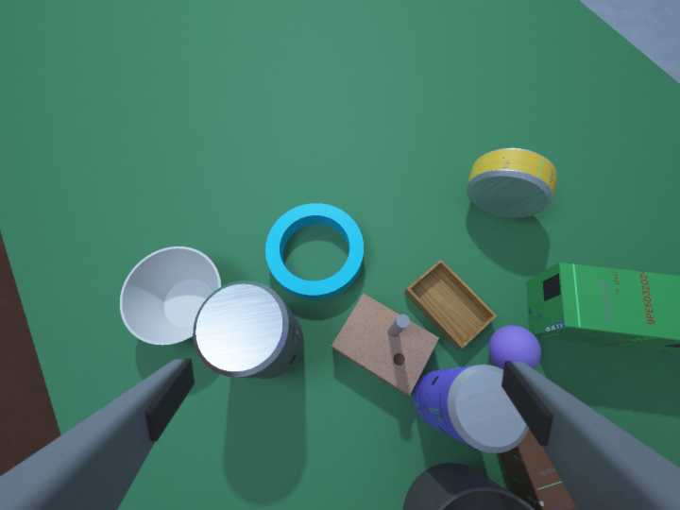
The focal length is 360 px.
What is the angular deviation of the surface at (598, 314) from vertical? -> 90°
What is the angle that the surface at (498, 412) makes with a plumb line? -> 90°
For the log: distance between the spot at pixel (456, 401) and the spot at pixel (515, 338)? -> 13.4 centimeters
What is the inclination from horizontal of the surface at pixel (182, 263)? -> 63°
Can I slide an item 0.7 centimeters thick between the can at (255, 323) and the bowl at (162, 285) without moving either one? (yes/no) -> yes
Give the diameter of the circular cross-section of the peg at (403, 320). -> 1.1 centimeters
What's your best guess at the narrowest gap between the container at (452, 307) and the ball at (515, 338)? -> 0.9 centimeters
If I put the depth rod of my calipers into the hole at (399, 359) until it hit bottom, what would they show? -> 1.5 centimeters
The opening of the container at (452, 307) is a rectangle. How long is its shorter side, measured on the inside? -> 4.5 centimeters
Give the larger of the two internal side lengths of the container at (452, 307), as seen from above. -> 7.4 centimeters
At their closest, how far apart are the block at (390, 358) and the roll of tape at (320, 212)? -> 2.0 centimeters
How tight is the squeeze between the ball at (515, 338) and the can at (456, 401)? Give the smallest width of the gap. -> 3.5 centimeters
